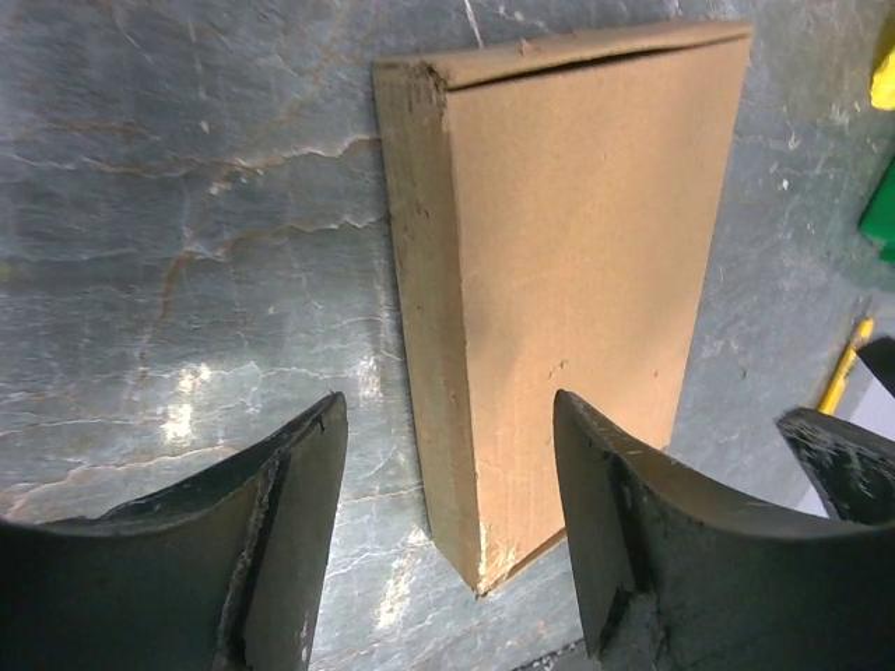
<question>how much distance between gripper fingers and the cardboard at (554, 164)
Give it in inches.</question>
<answer>About 2.9 inches</answer>
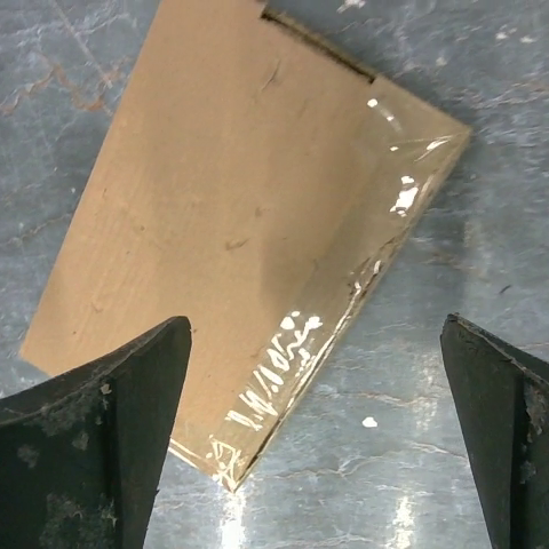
<question>how much distance between gripper fingers and the cardboard at (265, 174)
Give it in inches.</question>
<answer>About 2.7 inches</answer>
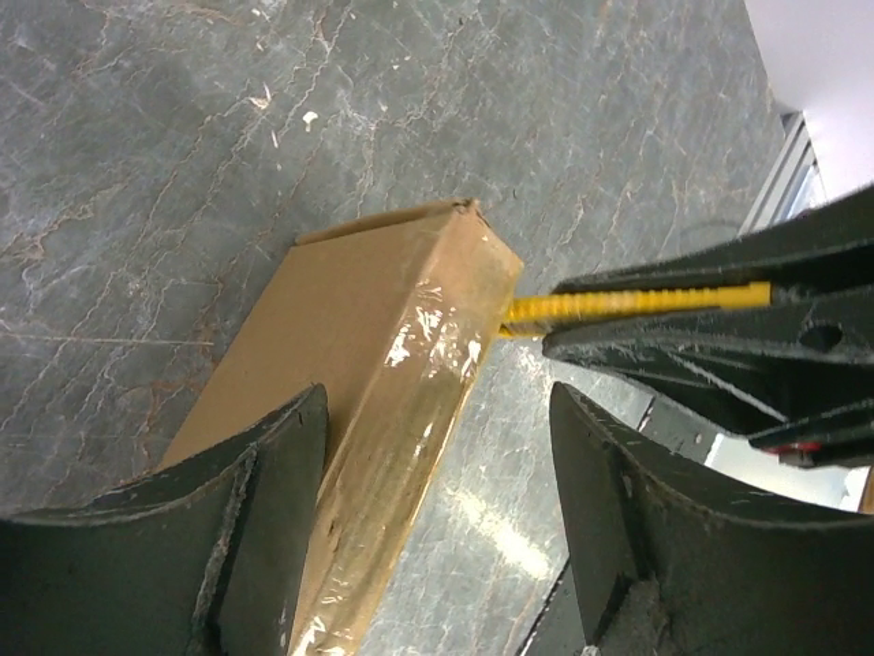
<question>how much distance between gripper fingers and the box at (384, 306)
Give it in inches.</question>
<answer>About 1.3 inches</answer>
